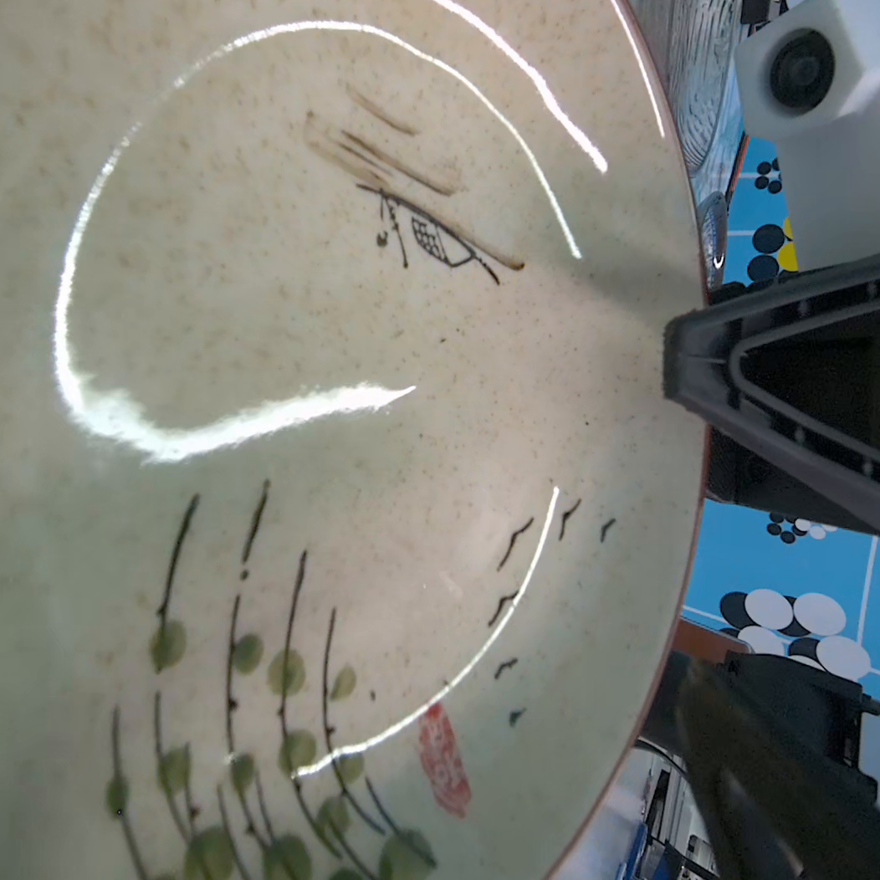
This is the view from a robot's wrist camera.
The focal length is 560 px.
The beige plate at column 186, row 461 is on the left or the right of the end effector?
I'd say left.
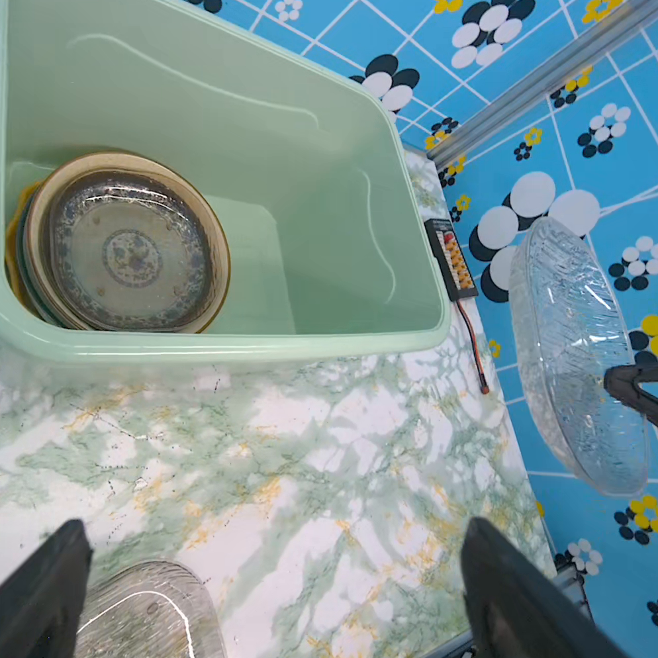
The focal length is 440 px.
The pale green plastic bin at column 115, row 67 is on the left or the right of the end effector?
I'd say left.
